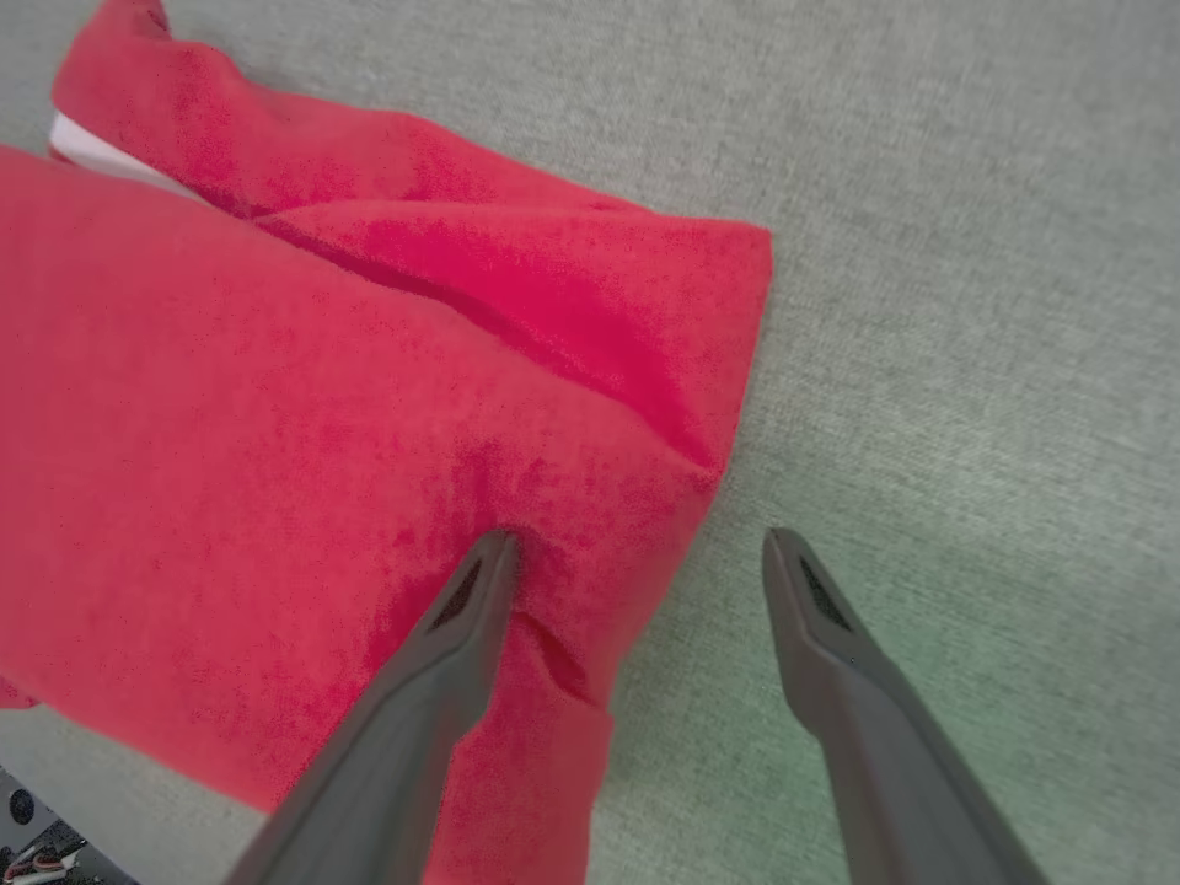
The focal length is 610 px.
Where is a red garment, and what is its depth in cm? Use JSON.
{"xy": [207, 430], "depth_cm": 11.1}
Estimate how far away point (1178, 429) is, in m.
0.115
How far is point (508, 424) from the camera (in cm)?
10.6
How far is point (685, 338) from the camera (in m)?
0.119
